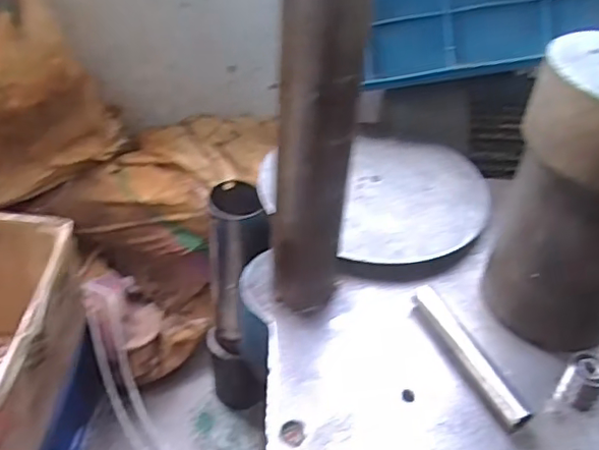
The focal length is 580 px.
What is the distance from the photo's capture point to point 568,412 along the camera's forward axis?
1.597ft

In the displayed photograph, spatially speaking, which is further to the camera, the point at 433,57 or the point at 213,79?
the point at 213,79

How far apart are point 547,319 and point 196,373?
0.645m

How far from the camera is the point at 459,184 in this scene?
27.15 inches

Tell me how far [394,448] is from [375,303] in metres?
0.145

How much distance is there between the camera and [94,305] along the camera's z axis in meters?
0.888

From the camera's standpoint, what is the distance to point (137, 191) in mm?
978

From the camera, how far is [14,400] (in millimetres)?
520

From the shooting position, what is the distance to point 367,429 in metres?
0.473

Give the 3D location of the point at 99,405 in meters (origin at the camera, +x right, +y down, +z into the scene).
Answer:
(-0.313, 0.284, 0.956)

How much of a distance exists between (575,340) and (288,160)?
318 millimetres

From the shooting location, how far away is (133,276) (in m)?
0.993

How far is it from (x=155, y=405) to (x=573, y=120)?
0.803 metres

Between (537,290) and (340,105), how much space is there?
242 mm

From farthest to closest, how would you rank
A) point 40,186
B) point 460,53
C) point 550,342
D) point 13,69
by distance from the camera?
point 40,186 > point 13,69 > point 460,53 > point 550,342

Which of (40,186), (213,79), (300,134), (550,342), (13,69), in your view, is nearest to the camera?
(300,134)

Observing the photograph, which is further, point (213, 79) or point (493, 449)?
point (213, 79)

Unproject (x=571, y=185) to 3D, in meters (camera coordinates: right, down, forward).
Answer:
(0.206, -0.030, 0.428)

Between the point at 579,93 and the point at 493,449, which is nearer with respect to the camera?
the point at 579,93

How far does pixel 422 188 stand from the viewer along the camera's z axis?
2.230ft

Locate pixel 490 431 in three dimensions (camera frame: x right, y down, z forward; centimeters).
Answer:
(15.6, 16.8, 47.0)

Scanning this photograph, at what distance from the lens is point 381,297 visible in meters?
0.567

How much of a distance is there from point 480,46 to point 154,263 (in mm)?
617
